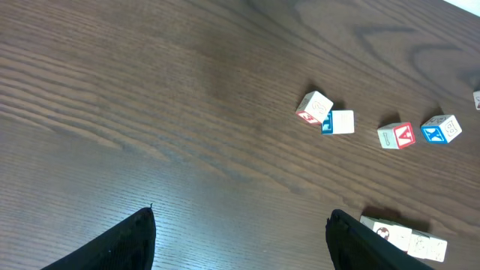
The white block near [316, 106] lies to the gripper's right.
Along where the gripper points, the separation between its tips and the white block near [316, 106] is 221 mm.
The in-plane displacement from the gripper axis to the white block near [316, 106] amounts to 94 mm to the right and 30 mm down.
